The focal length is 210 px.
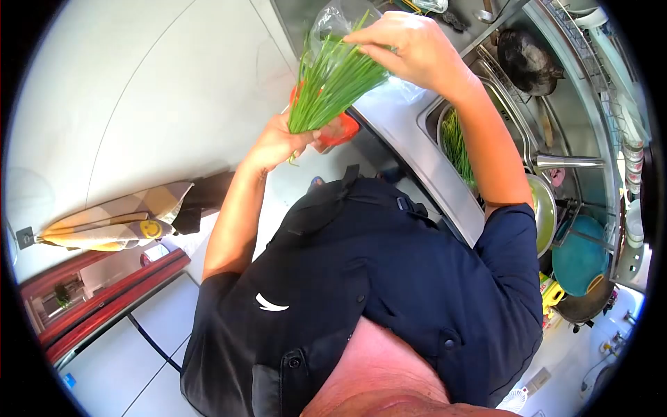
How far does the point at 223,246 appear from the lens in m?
0.334

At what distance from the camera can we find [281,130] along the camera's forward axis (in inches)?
13.25

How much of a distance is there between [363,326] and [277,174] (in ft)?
4.629

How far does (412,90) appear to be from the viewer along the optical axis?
40.3 centimetres

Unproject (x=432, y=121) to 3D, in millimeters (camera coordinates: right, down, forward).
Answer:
(361, -267, 672)

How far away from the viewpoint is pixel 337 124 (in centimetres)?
73.2

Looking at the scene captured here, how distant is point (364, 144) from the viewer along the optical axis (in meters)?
1.259

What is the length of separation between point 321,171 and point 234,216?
1.058m

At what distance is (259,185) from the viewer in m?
0.366

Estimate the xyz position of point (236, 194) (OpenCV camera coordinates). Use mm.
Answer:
(-163, -2, 339)

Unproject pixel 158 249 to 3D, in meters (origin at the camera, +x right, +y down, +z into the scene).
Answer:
(-1.516, 0.468, 1.359)

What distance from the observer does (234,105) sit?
61.8 cm

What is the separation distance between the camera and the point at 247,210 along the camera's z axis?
350 millimetres

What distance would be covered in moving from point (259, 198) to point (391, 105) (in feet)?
1.474

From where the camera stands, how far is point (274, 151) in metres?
0.336
